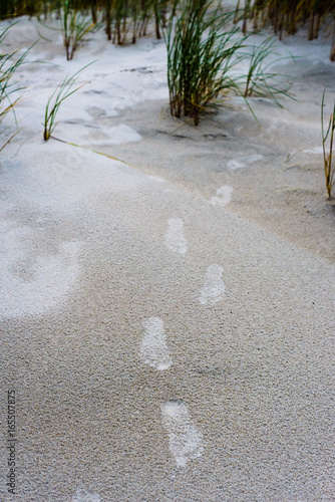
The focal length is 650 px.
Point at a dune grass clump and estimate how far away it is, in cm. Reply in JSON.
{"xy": [57, 102], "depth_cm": 363.6}
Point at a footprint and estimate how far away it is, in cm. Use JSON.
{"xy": [182, 433], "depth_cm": 207.4}
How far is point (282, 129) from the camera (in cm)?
359.2
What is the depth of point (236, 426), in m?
2.10
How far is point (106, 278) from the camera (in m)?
2.49
